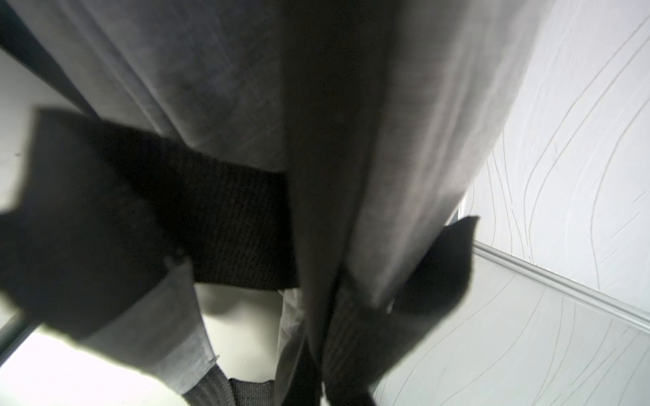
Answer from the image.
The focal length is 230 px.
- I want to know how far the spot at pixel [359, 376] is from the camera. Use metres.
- 0.06 metres
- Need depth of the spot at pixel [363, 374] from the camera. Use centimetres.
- 6 centimetres
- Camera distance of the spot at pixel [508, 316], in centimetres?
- 64 centimetres
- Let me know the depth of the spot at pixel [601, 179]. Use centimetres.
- 40 centimetres
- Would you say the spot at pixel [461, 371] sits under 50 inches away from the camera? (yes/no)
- yes
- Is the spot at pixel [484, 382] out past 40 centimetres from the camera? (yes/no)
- yes
